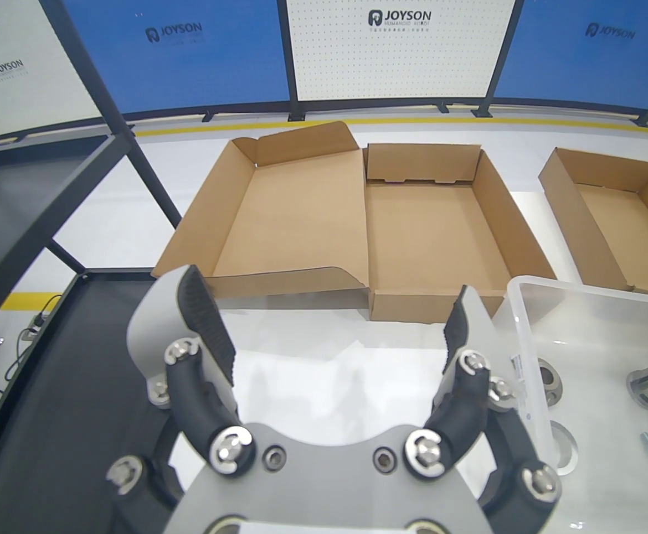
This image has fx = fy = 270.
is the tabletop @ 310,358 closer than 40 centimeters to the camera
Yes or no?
Yes
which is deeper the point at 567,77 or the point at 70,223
point at 567,77
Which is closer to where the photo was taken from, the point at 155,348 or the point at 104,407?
point at 155,348
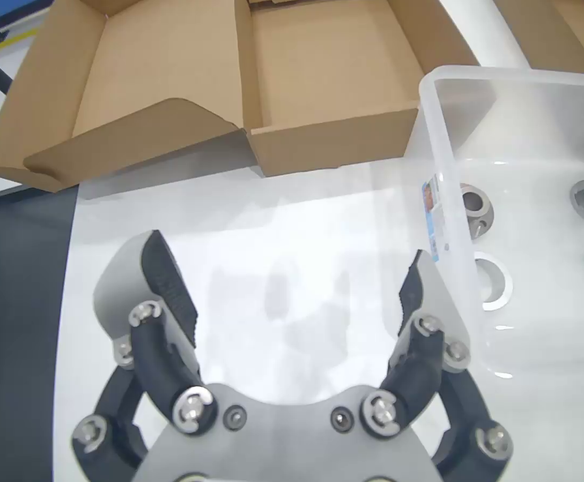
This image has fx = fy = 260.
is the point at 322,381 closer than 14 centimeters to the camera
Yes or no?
No
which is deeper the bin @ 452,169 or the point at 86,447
bin @ 452,169
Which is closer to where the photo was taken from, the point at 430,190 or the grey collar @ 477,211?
point at 430,190
